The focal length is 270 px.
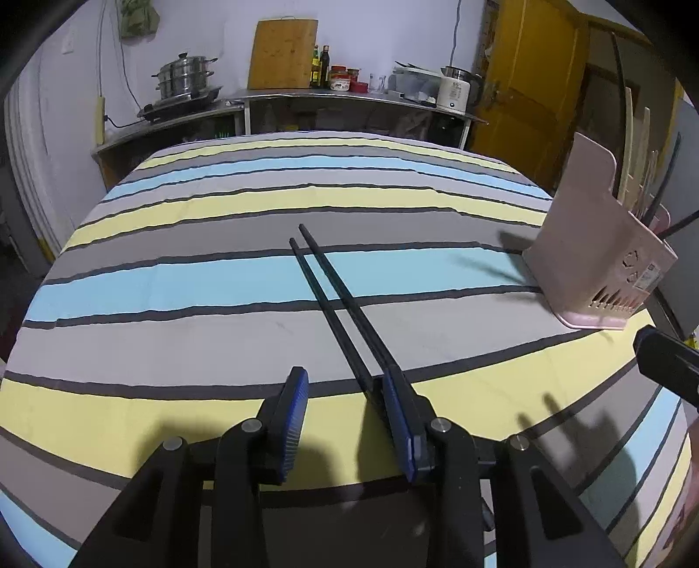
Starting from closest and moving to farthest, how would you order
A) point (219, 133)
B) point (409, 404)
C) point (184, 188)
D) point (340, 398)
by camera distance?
point (409, 404) → point (340, 398) → point (184, 188) → point (219, 133)

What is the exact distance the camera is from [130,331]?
0.129 m

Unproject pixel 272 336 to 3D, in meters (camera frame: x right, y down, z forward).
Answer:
(-0.040, 0.017, 0.141)

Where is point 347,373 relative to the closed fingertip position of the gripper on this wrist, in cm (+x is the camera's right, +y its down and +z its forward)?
(0.1, -0.1, 0.1)

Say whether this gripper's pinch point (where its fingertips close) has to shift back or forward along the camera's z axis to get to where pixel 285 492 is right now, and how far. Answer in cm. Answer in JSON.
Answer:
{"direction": "back", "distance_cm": 3.9}

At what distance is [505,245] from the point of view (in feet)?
0.737

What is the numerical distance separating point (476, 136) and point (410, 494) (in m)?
1.571

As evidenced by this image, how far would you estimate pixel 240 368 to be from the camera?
0.415ft

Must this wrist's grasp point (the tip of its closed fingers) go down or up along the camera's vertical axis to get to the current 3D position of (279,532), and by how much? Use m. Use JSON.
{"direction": "down", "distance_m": 0.059}

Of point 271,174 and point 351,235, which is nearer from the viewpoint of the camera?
point 351,235

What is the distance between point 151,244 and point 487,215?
0.339 metres

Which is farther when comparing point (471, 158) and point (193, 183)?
point (471, 158)

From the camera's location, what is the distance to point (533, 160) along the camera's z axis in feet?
4.139

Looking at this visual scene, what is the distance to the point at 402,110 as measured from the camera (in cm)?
114.9

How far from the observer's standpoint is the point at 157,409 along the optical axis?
0.104 metres

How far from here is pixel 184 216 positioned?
8.21 inches

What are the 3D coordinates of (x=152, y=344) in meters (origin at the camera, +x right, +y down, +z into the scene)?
(-0.114, 0.023, 0.127)

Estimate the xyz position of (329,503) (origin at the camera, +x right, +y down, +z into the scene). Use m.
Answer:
(-0.007, 0.083, 0.090)

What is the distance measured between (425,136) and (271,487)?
5.522 ft

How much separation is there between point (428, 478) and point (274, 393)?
8.2 centimetres

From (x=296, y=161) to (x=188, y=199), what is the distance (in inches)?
5.67

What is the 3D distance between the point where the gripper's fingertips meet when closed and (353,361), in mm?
9

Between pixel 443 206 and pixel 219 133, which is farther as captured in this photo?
pixel 219 133

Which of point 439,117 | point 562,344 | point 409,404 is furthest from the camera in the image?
point 439,117

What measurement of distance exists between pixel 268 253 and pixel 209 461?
0.146 m

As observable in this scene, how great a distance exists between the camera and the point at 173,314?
0.464 feet

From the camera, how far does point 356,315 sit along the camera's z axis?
0.507 ft
